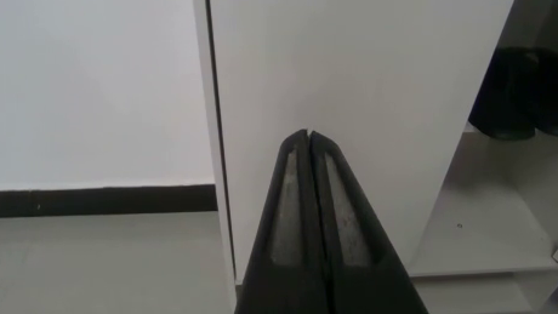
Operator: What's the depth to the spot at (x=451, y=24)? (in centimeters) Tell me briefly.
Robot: 31.6 centimetres or so.
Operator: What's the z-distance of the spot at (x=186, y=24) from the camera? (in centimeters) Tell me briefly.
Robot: Roughly 56.9 centimetres from the viewpoint.
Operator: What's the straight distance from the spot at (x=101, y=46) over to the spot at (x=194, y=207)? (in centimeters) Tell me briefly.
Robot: Roughly 34.7 centimetres.
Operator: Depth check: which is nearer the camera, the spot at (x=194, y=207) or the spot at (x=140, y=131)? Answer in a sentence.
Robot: That's the spot at (x=140, y=131).
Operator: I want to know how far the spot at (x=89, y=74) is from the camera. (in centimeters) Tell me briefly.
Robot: 61.1 centimetres or so.
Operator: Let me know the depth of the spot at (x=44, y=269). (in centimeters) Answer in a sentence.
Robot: The camera is 70.5 centimetres from the spot at (x=44, y=269).
